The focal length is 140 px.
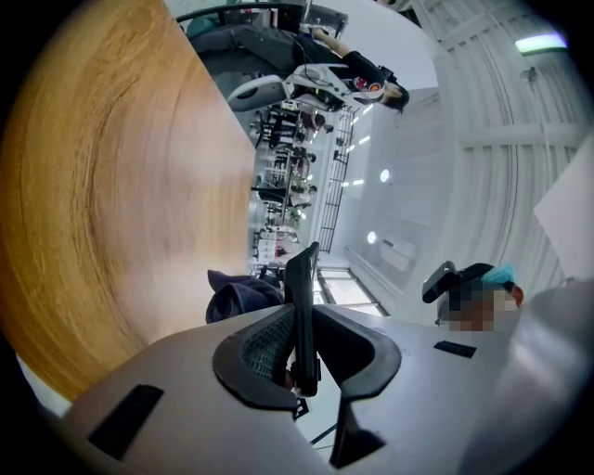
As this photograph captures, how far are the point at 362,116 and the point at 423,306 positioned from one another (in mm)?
7769

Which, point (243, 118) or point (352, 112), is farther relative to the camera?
point (352, 112)

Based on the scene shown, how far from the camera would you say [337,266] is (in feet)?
21.109

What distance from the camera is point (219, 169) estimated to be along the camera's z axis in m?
0.377

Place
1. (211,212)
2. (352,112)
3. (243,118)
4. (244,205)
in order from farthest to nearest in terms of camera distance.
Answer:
1. (352,112)
2. (243,118)
3. (244,205)
4. (211,212)

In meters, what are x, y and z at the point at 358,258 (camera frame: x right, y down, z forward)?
(2.648, 1.031, 6.149)

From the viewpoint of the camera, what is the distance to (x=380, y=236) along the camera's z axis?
5.466 m

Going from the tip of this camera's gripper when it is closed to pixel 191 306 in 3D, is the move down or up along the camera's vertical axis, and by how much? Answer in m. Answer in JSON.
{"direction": "down", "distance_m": 0.132}

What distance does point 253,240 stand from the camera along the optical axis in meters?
3.689

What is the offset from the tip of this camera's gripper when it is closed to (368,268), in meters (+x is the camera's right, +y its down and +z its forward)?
(2.837, 1.318, 5.374)

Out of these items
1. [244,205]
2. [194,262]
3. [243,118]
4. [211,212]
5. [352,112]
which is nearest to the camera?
[194,262]

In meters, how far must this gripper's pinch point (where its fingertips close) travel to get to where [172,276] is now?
0.292

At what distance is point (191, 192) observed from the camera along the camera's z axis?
0.861 feet

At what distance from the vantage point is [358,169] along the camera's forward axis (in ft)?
20.153

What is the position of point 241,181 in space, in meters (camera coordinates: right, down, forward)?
(-0.290, -0.268, 0.631)

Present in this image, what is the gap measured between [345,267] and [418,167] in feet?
17.068

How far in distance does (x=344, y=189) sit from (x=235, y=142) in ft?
21.871

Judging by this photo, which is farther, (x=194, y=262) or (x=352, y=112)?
(x=352, y=112)

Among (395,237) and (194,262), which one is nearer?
(194,262)

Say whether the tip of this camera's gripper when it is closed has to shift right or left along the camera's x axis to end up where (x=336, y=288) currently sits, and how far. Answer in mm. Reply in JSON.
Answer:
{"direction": "right", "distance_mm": 1353}

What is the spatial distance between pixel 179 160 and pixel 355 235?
7.509 meters

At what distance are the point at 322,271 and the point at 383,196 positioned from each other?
425.1cm

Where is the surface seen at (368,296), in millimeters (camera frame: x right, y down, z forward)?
(2572, 2332, 4866)

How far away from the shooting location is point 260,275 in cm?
233.3

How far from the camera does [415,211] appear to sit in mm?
4072

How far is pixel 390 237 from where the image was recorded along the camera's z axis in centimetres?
499.0

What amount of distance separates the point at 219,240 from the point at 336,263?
21.754ft
